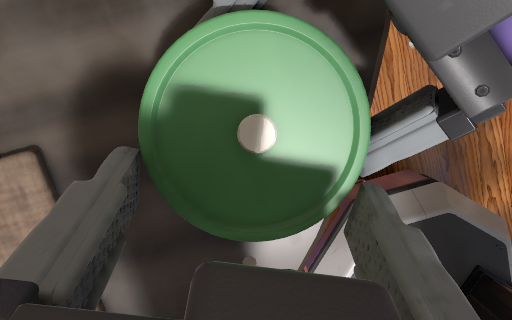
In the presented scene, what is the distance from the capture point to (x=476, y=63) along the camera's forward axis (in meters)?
0.121

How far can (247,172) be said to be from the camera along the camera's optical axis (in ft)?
0.484

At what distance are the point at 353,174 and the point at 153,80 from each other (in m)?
0.089

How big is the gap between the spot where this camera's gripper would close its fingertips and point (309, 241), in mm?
97

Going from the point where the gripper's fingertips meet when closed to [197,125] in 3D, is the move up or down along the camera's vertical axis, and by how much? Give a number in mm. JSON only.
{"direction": "up", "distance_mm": 28}

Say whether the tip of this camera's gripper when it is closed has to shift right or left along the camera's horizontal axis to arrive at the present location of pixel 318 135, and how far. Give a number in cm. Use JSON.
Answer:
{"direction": "right", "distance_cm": 2.9}

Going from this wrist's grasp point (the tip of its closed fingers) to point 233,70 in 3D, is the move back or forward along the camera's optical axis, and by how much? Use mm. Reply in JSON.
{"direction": "back", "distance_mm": 19}

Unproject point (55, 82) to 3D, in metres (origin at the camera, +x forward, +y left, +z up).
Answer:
(0.207, 0.117, 0.045)

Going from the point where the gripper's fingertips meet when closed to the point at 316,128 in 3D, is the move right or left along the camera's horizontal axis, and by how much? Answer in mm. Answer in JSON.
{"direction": "right", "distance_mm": 28}

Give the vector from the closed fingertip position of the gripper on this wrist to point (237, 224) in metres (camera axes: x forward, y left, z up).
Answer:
(-0.006, 0.005, -0.013)

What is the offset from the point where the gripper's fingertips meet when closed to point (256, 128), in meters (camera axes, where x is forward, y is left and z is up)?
(-0.016, -0.003, 0.027)

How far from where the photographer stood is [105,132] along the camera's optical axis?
0.214 m

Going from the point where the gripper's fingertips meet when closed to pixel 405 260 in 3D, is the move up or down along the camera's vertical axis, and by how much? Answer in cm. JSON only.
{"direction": "down", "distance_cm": 1.8}

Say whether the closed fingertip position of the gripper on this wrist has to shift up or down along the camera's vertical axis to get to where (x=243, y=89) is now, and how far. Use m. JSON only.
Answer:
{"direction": "up", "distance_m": 0.042}

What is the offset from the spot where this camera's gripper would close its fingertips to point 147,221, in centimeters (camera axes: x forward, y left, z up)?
(6.9, 6.6, -2.5)

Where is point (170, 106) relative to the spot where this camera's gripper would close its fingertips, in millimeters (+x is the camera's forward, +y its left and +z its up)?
(-18, 31, 36)

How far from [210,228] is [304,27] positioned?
3.51 inches

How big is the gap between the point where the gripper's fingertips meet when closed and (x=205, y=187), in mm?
21

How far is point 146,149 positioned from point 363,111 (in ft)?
0.290

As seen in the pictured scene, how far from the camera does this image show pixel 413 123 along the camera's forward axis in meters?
0.152
